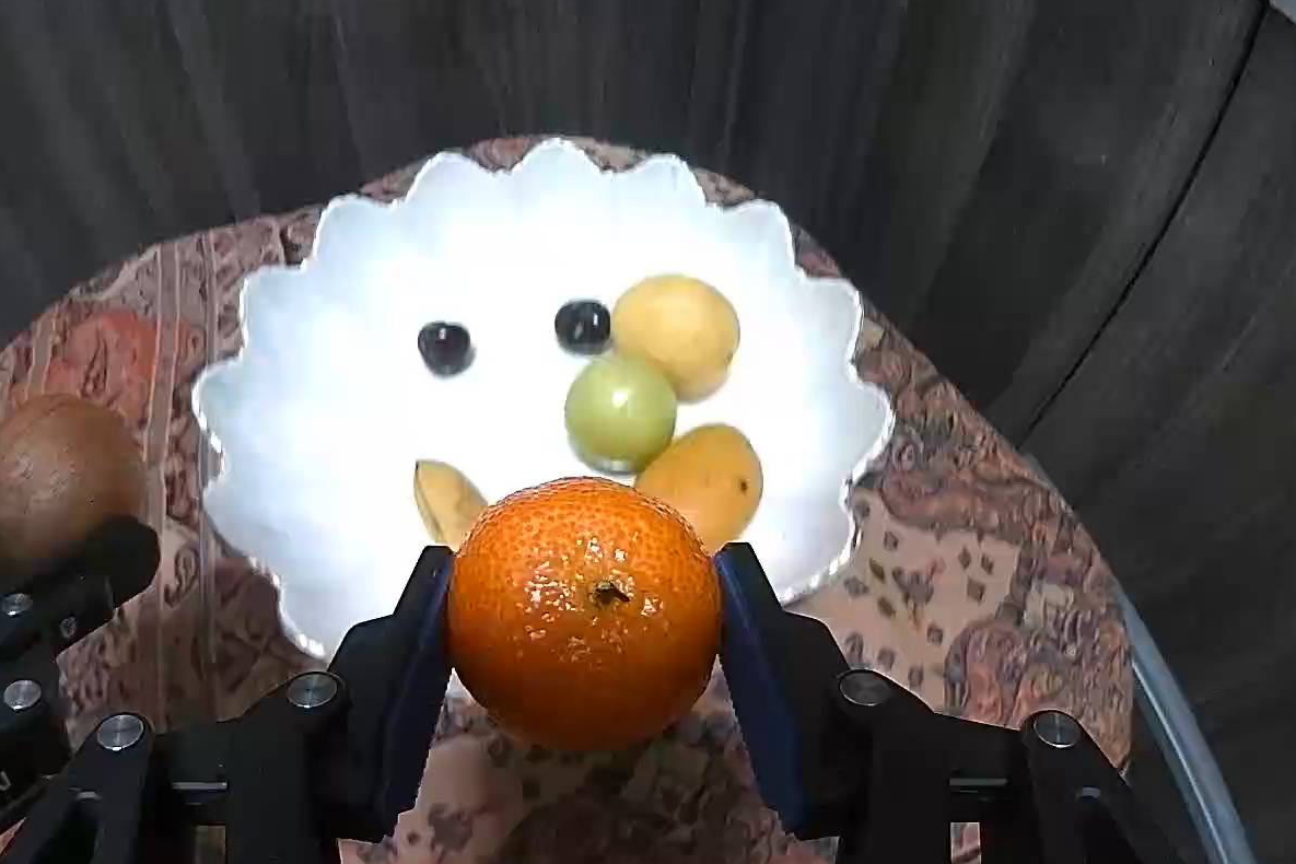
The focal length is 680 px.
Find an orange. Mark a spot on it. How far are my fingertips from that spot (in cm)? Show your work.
Where the fingertips would meet: at (589, 568), depth ≈ 12.9 cm
Orange: at (584, 609), depth ≈ 9.5 cm
Forward = object depth − fingertip depth = 9.5 − 12.9 = -3.4 cm
Right of the fingertips ≈ -0.1 cm
Down from the fingertips ≈ -0.3 cm
Total distance = √(forward² + right² + down²) = √((-3.4)² + (-0.1)² + (-0.3)²) = 3.4 cm
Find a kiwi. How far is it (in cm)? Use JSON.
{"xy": [45, 485], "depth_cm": 11.4}
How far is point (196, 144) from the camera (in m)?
0.419
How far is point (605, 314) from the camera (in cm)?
32.8
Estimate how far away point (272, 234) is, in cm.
41.5
